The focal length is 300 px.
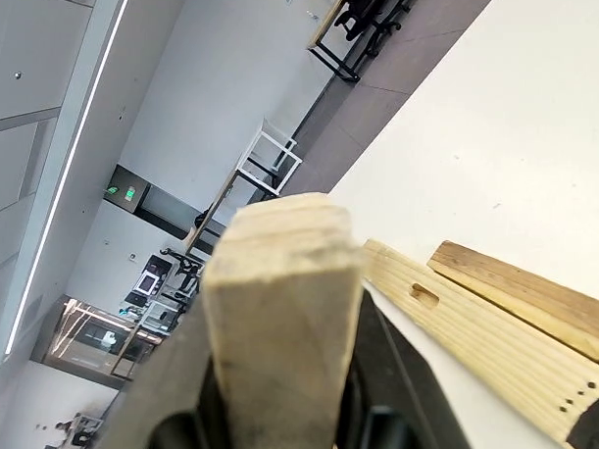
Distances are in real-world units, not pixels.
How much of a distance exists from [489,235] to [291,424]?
0.23 metres

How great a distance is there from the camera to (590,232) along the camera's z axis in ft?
0.60

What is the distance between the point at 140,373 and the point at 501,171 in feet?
0.98

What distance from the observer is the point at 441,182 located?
315mm

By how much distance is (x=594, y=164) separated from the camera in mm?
199

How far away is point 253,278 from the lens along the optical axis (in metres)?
0.05

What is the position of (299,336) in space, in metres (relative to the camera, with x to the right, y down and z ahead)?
(0.000, 0.021, 0.054)

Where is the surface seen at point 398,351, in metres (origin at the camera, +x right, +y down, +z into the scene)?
(0.021, 0.027, 0.062)

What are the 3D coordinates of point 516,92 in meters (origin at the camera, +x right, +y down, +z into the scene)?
(0.204, -0.124, 0.287)

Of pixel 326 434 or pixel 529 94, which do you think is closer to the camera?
pixel 326 434

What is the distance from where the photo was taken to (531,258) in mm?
201

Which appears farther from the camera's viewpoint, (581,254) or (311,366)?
(581,254)

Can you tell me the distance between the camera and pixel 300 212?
0.241 ft

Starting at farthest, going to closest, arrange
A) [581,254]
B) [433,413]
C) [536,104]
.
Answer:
1. [536,104]
2. [581,254]
3. [433,413]

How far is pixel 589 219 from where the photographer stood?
0.19 metres

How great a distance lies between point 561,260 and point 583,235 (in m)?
0.02

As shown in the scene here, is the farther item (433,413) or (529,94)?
(529,94)

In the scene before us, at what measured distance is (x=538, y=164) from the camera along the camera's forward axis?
0.765ft

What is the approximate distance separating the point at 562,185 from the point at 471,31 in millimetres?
312

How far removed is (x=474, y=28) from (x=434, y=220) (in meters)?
0.30

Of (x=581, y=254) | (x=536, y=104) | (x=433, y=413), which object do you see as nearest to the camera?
(x=433, y=413)

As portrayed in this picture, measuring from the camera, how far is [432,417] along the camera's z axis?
0.05 m
